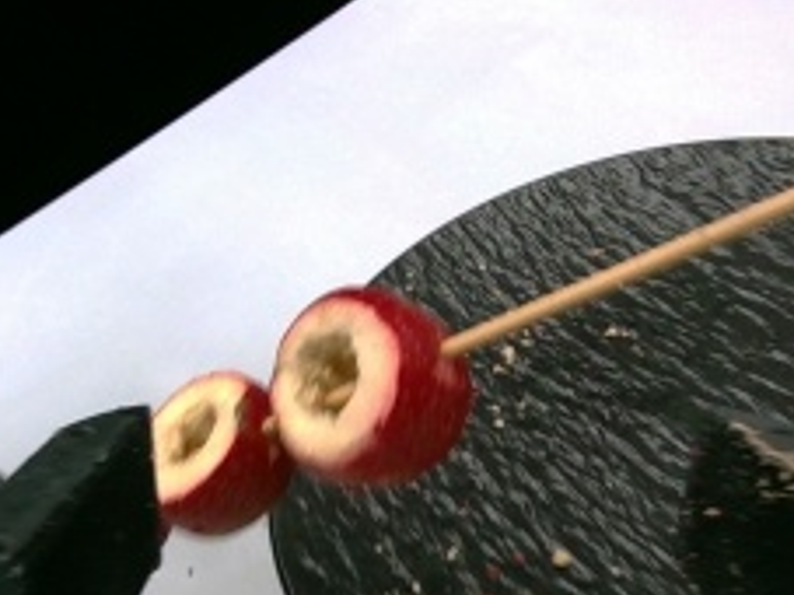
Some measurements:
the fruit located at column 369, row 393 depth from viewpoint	12cm
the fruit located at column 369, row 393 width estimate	3cm
